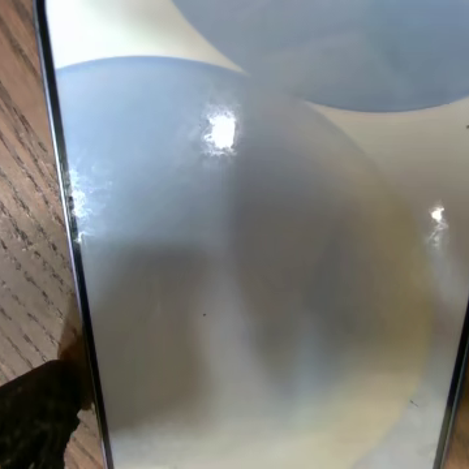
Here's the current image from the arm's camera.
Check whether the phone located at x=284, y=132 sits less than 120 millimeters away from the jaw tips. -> Yes.
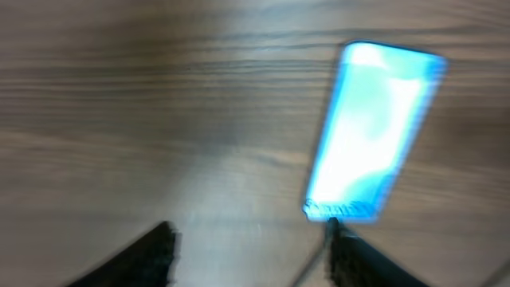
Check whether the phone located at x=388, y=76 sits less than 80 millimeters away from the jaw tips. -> No.
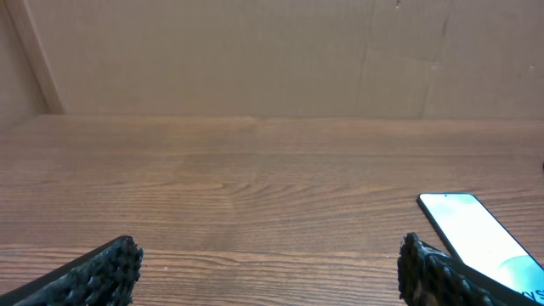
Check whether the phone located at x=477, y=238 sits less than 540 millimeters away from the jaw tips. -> Yes.
